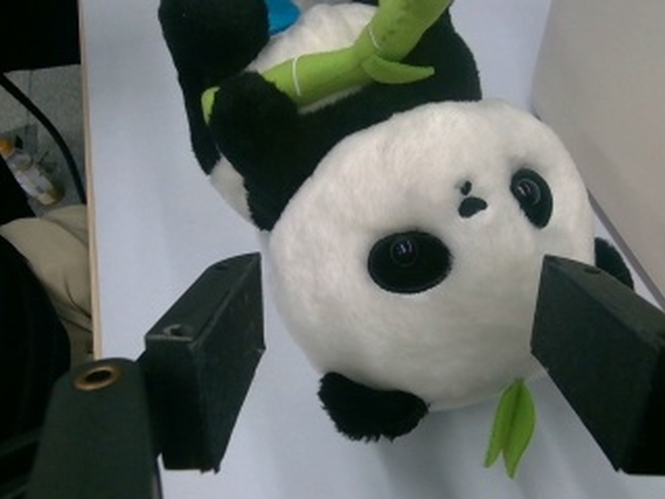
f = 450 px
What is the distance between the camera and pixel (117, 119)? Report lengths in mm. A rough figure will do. Somewhere near 354 millimetres.
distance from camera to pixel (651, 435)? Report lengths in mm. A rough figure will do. 67 millimetres or so.
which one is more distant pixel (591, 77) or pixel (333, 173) The more distant is pixel (591, 77).
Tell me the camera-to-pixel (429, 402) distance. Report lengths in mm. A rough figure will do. It's 158 millimetres away.
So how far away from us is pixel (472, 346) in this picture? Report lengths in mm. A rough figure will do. It's about 148 millimetres away.
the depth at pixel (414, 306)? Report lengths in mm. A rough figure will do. About 147 millimetres from the camera.
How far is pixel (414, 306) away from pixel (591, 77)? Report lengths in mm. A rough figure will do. They're about 177 millimetres apart.
